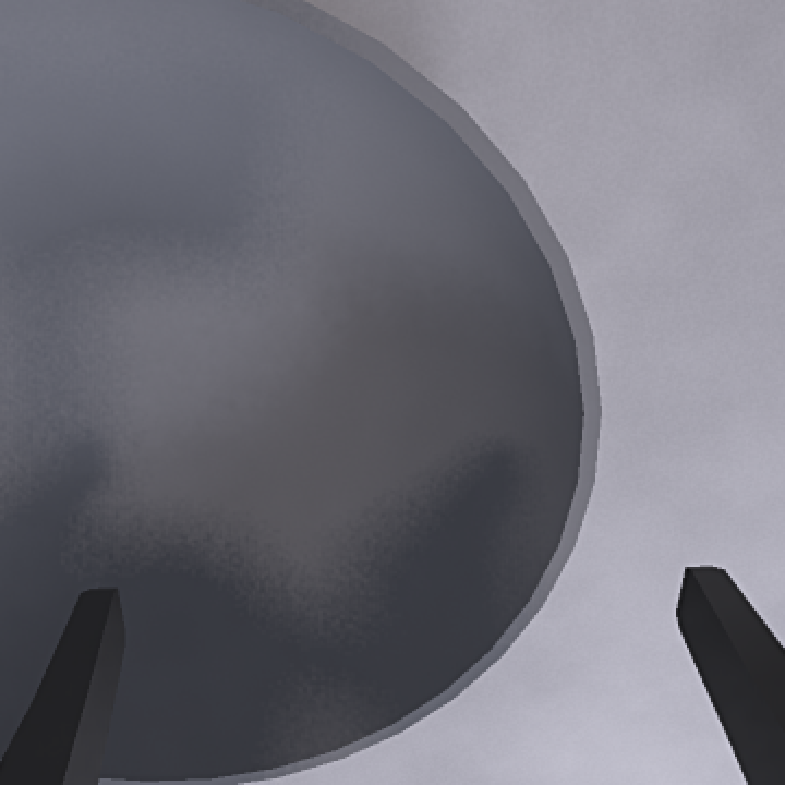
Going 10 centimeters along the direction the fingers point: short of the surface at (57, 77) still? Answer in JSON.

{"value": false}

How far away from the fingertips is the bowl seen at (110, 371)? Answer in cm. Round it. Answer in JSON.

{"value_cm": 10}

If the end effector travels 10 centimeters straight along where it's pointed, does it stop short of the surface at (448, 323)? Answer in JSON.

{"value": false}

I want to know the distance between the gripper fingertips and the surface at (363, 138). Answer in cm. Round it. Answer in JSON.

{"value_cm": 8}

